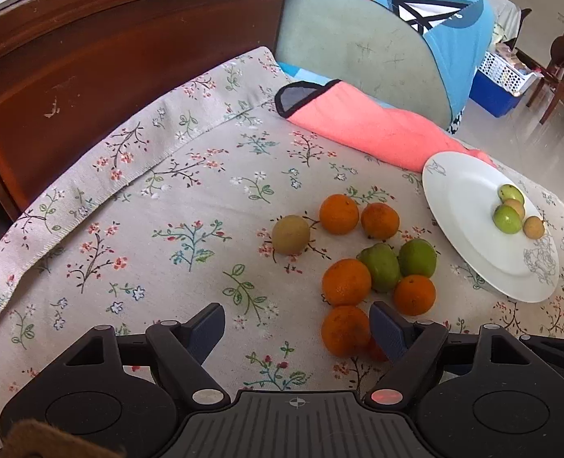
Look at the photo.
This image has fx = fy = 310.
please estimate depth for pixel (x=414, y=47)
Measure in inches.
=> 14.1 in
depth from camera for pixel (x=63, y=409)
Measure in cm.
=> 4.5 cm
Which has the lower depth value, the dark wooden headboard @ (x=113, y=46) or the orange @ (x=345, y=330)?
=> the orange
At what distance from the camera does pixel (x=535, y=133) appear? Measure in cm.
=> 145.6 cm
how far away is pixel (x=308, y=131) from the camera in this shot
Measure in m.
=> 0.329 m
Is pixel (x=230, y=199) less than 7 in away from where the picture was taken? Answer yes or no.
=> no
